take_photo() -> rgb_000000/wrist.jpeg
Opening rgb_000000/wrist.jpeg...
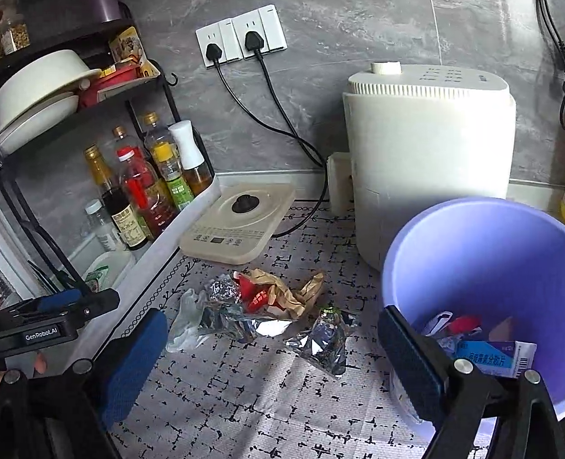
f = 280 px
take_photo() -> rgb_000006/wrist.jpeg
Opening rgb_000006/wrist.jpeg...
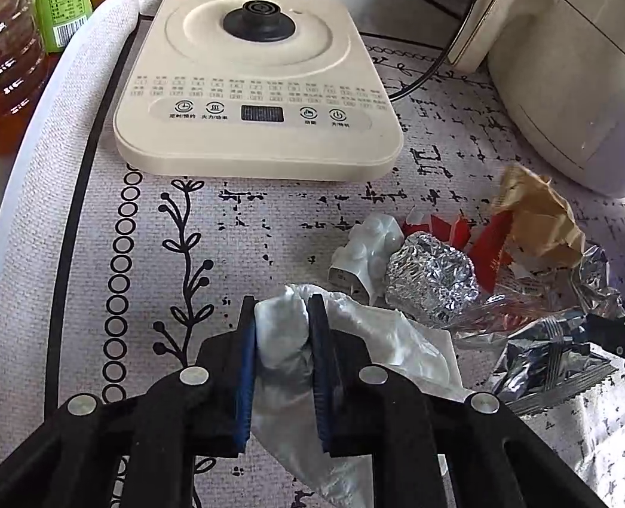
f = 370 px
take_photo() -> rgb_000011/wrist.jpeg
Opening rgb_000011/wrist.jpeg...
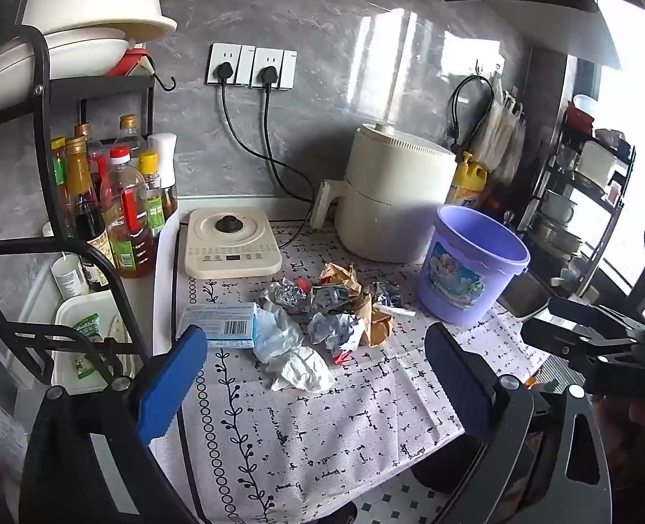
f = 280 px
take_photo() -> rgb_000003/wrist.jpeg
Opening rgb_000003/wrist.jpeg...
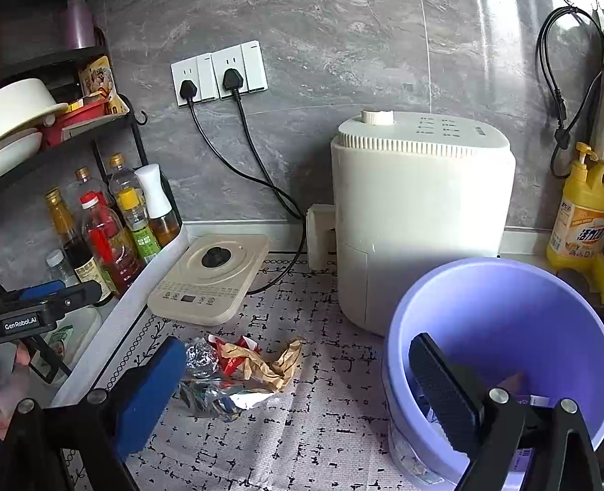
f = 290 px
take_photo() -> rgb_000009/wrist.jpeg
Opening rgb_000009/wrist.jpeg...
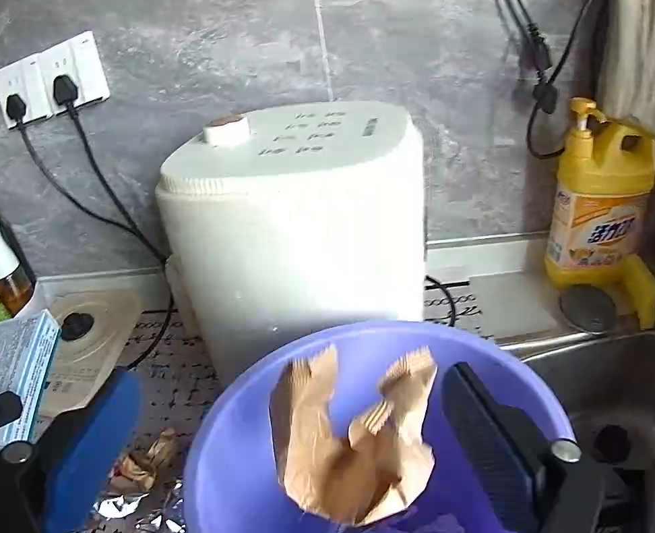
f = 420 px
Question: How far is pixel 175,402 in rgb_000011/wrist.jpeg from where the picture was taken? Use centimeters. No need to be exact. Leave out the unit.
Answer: 8

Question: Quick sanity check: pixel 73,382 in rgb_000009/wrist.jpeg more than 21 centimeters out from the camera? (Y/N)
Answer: Y.

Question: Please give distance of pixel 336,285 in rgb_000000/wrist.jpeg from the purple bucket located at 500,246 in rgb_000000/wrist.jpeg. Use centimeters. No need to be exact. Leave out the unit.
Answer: 23

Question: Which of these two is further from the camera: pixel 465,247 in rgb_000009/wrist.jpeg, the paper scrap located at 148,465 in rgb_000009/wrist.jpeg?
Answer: pixel 465,247 in rgb_000009/wrist.jpeg

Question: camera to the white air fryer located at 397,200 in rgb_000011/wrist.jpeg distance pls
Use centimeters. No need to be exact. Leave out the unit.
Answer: 48

